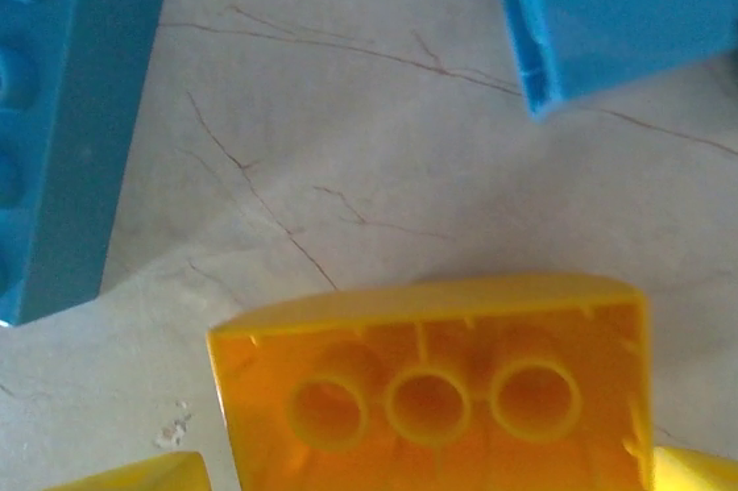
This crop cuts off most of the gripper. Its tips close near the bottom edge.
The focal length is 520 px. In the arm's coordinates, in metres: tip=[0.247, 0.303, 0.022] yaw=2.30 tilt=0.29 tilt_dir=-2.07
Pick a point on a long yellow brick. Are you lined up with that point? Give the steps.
Long yellow brick: at (435, 392)
Spot straight below the gripper: (423, 477)
Error right in the image: about 0.002 m
Error up in the image: about 0.019 m
Image right, in the arm's axes = (cos(yaw), sin(yaw)) = (cos(2.30), sin(2.30)) = (-0.666, 0.746)
Image up, in the arm's axes = (-sin(yaw), cos(yaw)) = (-0.746, -0.666)
Move = error right * image right + error up * image up = 0.002 * (-0.666, 0.746) + 0.019 * (-0.746, -0.666) = (-0.016, -0.011) m
Target = tip + move = (0.247, 0.303) + (-0.016, -0.011) = (0.231, 0.292) m
Distance to move = sqrt((-0.016)^2 + (-0.011)^2) = 0.019 m
Lined up (within 0.02 m)? 0.019 < 0.02, so yes
